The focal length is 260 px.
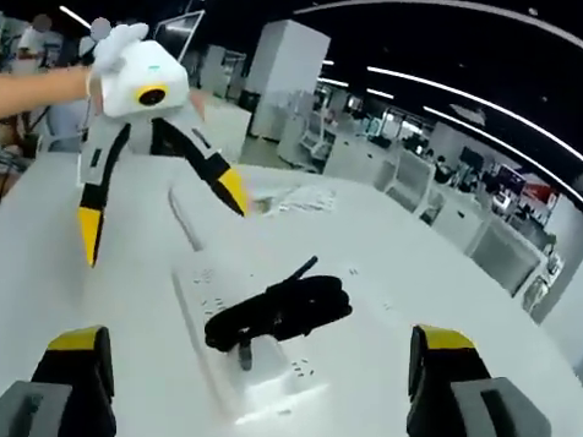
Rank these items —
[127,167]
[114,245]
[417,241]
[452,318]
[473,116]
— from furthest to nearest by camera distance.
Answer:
1. [473,116]
2. [417,241]
3. [127,167]
4. [452,318]
5. [114,245]

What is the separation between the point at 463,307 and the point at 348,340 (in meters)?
0.347

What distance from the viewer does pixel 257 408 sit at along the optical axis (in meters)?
0.162

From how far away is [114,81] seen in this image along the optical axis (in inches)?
5.86

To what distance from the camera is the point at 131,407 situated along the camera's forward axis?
0.455 feet

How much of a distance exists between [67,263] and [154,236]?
0.452 feet

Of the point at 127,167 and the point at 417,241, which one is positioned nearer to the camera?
the point at 127,167

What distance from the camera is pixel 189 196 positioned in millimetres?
475

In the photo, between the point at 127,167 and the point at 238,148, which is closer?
the point at 127,167

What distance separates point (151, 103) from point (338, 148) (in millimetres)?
2815

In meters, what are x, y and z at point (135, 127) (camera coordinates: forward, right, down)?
(0.200, -0.143, -0.086)

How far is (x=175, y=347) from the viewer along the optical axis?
211mm

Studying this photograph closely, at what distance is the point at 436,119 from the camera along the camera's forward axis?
4.126m

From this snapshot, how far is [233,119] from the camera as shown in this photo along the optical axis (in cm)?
212.6

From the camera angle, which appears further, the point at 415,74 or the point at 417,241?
the point at 415,74

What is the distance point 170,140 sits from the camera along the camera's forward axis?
0.238 meters

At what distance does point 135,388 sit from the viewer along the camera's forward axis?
0.507 feet

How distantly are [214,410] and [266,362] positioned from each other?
0.084 meters

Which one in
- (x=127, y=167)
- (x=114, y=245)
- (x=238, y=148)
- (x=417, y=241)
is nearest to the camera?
(x=114, y=245)

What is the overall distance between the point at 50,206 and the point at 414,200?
2.309m

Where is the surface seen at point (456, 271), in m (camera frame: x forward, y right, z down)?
(0.613, 0.467, 0.144)

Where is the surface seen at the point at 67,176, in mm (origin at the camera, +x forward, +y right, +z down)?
(372, -442, -86)

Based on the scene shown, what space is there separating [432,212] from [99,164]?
7.596 feet
